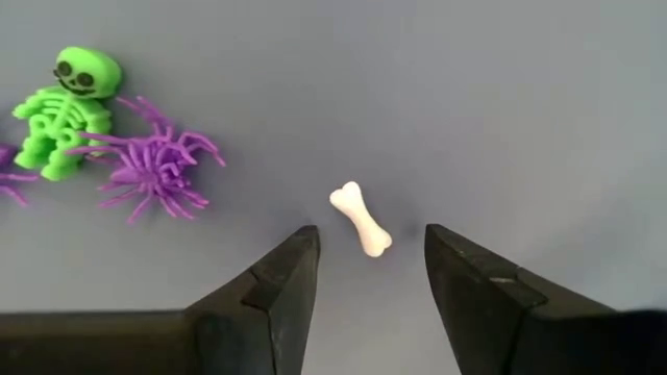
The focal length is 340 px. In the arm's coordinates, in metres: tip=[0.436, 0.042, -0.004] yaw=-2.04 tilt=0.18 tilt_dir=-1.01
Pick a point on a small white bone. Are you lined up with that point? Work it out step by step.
Small white bone: at (361, 218)
Spot straight below the gripper: (367, 245)
Offset right in the image ≈ -0.003 m
Offset up in the image ≈ 0.011 m
Image right, in the arm's axes = (cos(yaw), sin(yaw)) = (cos(-2.04), sin(-2.04)) = (-0.452, -0.892)
Image up, in the arm's axes = (-sin(yaw), cos(yaw)) = (0.892, -0.452)
Move = offset right × image right + offset up × image up = -0.003 × (-0.452, -0.892) + 0.011 × (0.892, -0.452) = (0.011, -0.002) m
Target = tip + move = (0.436, 0.042) + (0.011, -0.002) = (0.447, 0.040) m
Length of the move = √(0.011² + (-0.002)²) = 0.011 m
Lined up (within 0.02 m)? 0.011 < 0.02, so yes
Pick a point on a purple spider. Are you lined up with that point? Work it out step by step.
Purple spider: at (154, 166)
Spot straight below the gripper: (367, 245)
Offset right in the image ≈ -0.060 m
Offset up in the image ≈ 0.028 m
Image right, in the arm's axes = (cos(yaw), sin(yaw)) = (cos(-2.04), sin(-2.04)) = (-0.452, -0.892)
Image up, in the arm's axes = (-sin(yaw), cos(yaw)) = (0.892, -0.452)
Move = offset right × image right + offset up × image up = -0.060 × (-0.452, -0.892) + 0.028 × (0.892, -0.452) = (0.052, 0.041) m
Target = tip + move = (0.436, 0.042) + (0.052, 0.041) = (0.488, 0.083) m
Length of the move = √(0.052² + 0.041²) = 0.066 m
Lined up (within 0.02 m)? 0.066 ≥ 0.02, so no
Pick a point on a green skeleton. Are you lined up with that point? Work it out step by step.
Green skeleton: at (57, 109)
Spot straight below the gripper: (367, 245)
Offset right in the image ≈ -0.078 m
Offset up in the image ≈ 0.042 m
Image right, in the arm's axes = (cos(yaw), sin(yaw)) = (cos(-2.04), sin(-2.04)) = (-0.452, -0.892)
Image up, in the arm's axes = (-sin(yaw), cos(yaw)) = (0.892, -0.452)
Move = offset right × image right + offset up × image up = -0.078 × (-0.452, -0.892) + 0.042 × (0.892, -0.452) = (0.073, 0.051) m
Target = tip + move = (0.436, 0.042) + (0.073, 0.051) = (0.509, 0.093) m
Length of the move = √(0.073² + 0.051²) = 0.089 m
Lined up (within 0.02 m)? 0.089 ≥ 0.02, so no
